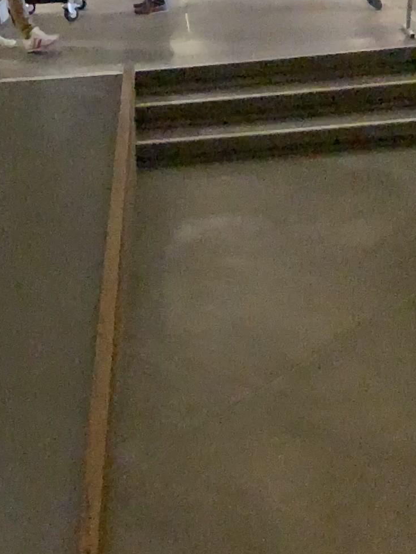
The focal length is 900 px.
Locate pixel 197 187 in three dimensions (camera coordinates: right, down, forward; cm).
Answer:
(-6, -47, 486)

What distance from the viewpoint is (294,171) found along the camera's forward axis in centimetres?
504

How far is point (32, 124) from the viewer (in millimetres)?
4952

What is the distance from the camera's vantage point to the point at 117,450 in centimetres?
259

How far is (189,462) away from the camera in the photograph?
2.51m

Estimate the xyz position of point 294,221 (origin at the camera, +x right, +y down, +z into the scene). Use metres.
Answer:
(0.41, -0.26, 4.27)

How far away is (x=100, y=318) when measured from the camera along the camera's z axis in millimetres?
3084

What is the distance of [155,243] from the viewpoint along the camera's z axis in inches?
162

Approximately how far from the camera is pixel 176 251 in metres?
4.01

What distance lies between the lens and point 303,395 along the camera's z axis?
111 inches

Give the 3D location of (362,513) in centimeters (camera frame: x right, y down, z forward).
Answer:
(39, 60, 227)

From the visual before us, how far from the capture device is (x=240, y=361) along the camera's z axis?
305cm
